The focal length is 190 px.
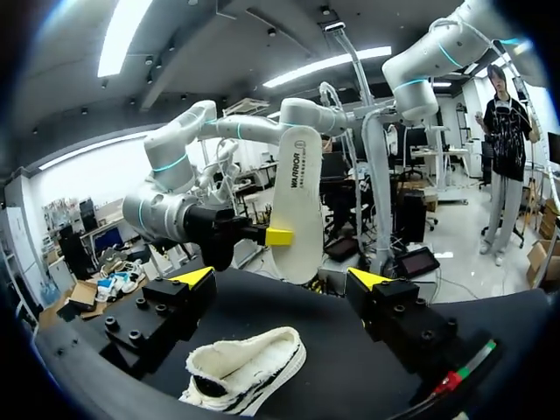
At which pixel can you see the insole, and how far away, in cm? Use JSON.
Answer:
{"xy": [296, 202], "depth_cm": 27.7}

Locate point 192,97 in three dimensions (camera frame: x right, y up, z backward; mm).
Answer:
(-2507, 3012, -4090)

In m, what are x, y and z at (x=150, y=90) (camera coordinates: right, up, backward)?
(-2.519, 2.210, -2.367)

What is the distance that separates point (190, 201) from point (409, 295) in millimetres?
352

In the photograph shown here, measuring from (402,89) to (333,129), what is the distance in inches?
17.92

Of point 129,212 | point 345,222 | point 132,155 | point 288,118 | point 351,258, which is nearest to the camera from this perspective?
point 129,212

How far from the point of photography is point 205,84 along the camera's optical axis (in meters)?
3.627

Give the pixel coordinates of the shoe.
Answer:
(245, 377)

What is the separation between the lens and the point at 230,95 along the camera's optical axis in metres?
4.815

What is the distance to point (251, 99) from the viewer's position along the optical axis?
14.650 ft

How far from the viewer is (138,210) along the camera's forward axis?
12.64 inches

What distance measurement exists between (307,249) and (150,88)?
13.294 feet

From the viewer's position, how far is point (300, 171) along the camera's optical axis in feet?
0.890

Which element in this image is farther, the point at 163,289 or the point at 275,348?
the point at 275,348

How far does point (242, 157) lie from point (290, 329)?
6.237 metres

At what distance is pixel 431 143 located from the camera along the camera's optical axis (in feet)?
8.584

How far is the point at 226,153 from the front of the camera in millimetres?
1429

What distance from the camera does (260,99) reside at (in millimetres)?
5015

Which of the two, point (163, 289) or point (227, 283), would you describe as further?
point (227, 283)
